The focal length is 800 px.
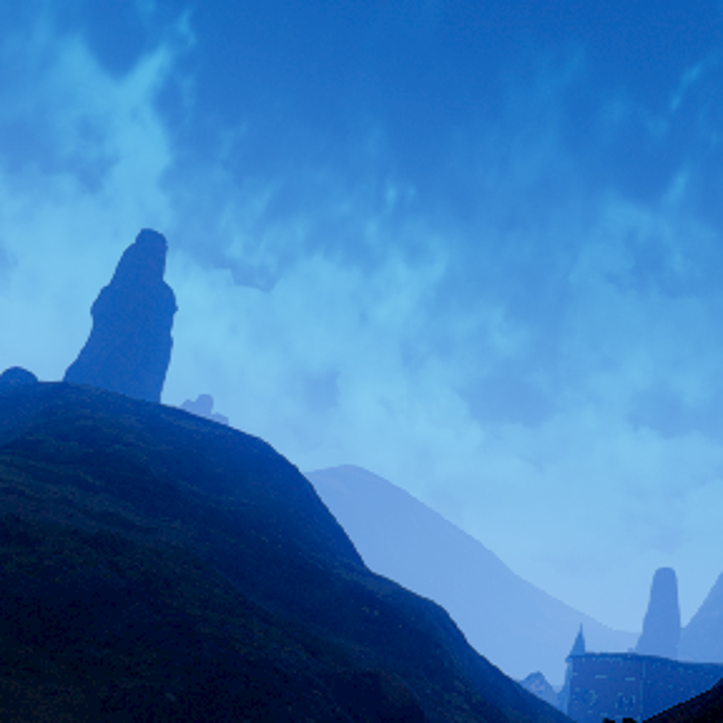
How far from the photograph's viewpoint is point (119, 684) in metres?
26.0

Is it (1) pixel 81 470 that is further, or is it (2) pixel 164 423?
(2) pixel 164 423

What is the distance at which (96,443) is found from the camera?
64120mm

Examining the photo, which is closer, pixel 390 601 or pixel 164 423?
pixel 390 601

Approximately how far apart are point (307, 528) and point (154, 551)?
28.7m

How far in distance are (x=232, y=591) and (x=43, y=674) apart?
19251 millimetres

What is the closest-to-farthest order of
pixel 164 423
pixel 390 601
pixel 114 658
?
1. pixel 114 658
2. pixel 390 601
3. pixel 164 423

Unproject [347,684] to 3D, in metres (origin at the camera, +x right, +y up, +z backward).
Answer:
(-0.68, -14.90, -36.93)

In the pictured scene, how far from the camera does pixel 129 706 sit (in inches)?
994

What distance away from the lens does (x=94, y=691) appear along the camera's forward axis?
24.8m

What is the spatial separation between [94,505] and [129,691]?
25563 mm

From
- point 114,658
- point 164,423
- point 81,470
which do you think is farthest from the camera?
point 164,423

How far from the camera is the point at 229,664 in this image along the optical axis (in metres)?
31.5

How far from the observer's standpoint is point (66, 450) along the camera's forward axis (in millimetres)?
60867

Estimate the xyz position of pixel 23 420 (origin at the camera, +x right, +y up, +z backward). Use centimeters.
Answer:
(-2958, -521, -7012)

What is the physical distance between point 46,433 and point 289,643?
3560 cm

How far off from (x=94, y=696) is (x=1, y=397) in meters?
60.4

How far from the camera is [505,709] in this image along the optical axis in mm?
64754

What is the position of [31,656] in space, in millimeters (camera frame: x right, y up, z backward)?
(-10519, -9394, -25454)

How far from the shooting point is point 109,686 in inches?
1009

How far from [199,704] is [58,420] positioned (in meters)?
45.2

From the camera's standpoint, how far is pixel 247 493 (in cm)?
6885
